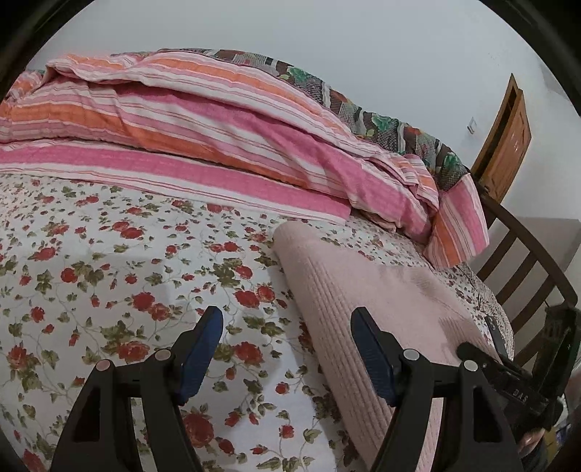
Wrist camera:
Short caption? Gripper at a bed
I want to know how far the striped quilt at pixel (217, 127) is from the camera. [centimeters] Around 31.4 cm.
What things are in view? Floral sheet, striped quilt, pink fabric item, black gripper, brown wooden slats, pale wall
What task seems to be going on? Handling soft bedding or cloth
